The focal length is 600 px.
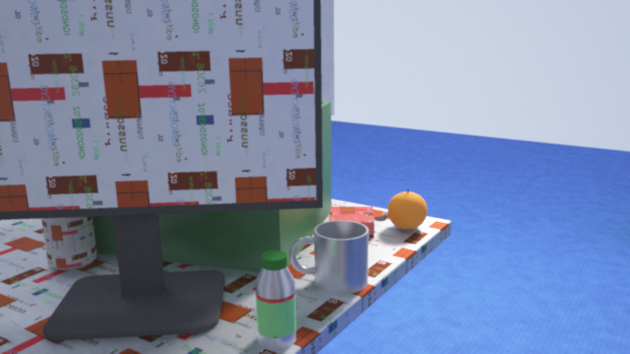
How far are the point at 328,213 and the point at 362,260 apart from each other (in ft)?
1.05

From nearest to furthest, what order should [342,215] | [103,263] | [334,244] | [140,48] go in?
[140,48], [334,244], [103,263], [342,215]

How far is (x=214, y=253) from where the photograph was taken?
0.93 metres

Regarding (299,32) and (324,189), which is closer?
(299,32)

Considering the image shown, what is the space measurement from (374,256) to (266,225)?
0.645 feet

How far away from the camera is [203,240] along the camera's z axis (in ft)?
3.06

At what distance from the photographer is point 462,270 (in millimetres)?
2729

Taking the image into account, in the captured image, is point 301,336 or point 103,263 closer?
point 301,336

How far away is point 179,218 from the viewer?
3.064 ft

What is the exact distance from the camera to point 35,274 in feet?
3.03

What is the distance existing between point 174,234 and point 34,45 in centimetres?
35.8

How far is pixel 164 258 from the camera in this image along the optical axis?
963 mm

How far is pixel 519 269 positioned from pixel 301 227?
2.01 m

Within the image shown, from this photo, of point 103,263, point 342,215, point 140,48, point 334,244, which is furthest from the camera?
point 342,215

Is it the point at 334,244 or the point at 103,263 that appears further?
the point at 103,263

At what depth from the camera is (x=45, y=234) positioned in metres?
0.93

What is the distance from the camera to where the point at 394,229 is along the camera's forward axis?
1.09m

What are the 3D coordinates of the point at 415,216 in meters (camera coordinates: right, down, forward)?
(0.177, 0.070, 1.053)

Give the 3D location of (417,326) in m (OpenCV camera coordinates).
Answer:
(0.386, 0.567, 2.252)

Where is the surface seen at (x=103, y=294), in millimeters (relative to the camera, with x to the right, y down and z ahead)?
(-296, 165, 833)

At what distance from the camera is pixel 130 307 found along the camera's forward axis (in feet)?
2.61

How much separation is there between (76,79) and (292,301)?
14.82 inches

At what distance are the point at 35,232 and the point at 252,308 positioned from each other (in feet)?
1.71
